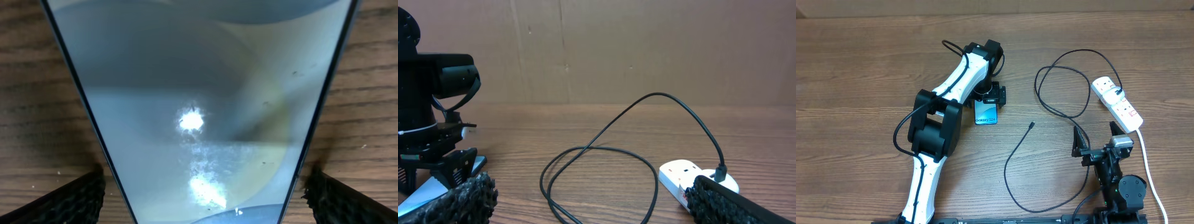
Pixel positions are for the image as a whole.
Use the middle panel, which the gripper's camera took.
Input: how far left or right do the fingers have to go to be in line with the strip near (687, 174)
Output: 0.142 metres right to line up with the strip near (687, 174).
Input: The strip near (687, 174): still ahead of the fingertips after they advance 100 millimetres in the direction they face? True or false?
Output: true
